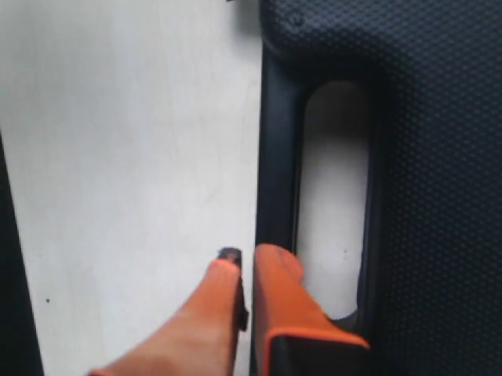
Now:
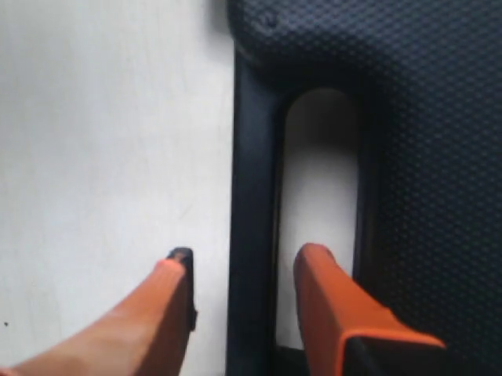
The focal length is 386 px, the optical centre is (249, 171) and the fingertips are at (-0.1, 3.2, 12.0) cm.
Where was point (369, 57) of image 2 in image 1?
[380, 50]
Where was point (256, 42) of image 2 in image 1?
[284, 39]
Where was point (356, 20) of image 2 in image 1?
[370, 19]
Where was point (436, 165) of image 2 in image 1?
[434, 148]
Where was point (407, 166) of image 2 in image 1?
[410, 150]
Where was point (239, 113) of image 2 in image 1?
[264, 102]
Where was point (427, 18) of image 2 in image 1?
[430, 16]
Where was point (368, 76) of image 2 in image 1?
[379, 66]
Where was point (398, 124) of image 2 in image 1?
[403, 108]
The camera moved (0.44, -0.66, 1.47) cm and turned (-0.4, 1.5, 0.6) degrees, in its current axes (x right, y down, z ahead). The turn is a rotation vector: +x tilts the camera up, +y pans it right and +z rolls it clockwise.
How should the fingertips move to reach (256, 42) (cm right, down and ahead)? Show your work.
Same point in image 1: (284, 39)
Lens distortion: small, but the shift is too small to rely on once the turn is undone
Depth by eye ≈ 10.9 cm
Right of the camera = (x - centre x) * depth / focal length = (256 - 249) * 10.9 / 386 = 0.2 cm
Down from the camera = (y - centre y) * depth / focal length = (42 - 171) * 10.9 / 386 = -3.6 cm
From the fingertips = (right, down, depth) - fingertips = (0.2, -3.6, 10.9) - (-0.1, 3.2, 12.0) = (0.3, -6.8, -1.1) cm
Between the fingers? no
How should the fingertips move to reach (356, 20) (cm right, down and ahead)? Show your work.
Same point in image 1: (370, 19)
Lens distortion: small
Without the rotation = (370, 19) rotated by (0.4, -1.5, -0.6) degrees = (358, 16)
Shift in y = 16 - 20 = -4 px, too small to triangulate
Depth by eye ≈ 10.6 cm
Right of the camera = (x - centre x) * depth / focal length = (356 - 249) * 10.6 / 386 = 2.9 cm
Down from the camera = (y - centre y) * depth / focal length = (20 - 171) * 10.6 / 386 = -4.1 cm
From the fingertips = (right, down, depth) - fingertips = (2.9, -4.1, 10.6) - (-0.1, 3.2, 12.0) = (3.0, -7.3, -1.4) cm
Between the fingers? no
